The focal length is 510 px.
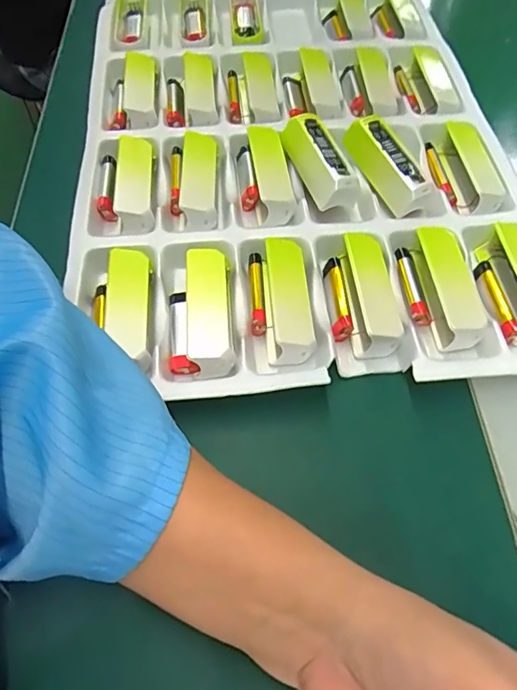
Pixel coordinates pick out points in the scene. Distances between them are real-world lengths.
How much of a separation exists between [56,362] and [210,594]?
0.365 feet

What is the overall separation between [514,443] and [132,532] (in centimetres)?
20.9

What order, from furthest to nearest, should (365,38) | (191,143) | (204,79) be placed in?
(365,38), (204,79), (191,143)

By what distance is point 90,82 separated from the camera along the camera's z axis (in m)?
0.421

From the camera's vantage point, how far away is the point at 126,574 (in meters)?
0.215

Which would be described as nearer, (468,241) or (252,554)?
(252,554)

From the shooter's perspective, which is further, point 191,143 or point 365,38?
point 365,38

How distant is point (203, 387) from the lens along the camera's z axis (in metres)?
0.274

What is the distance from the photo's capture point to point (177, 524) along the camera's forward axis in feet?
0.673

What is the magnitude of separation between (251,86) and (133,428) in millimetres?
325

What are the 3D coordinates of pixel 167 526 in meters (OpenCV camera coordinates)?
(-0.037, 0.073, 0.205)

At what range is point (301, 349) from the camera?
0.296m

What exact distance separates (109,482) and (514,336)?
0.246 metres

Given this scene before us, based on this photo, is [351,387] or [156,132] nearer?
[351,387]

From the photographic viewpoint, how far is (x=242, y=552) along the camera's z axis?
0.200 meters

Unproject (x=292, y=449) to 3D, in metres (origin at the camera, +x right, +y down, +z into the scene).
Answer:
(0.019, 0.061, 0.293)

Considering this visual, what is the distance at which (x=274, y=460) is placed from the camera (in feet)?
0.958

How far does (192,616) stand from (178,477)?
5.7 cm

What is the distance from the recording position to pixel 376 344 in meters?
0.305

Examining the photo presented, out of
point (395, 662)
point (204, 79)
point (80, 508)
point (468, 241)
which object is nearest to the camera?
point (395, 662)

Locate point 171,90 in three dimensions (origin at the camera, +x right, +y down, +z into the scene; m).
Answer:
(-0.073, -0.212, 0.423)

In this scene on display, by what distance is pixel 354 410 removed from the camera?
297 mm

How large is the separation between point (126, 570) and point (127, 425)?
0.060 meters
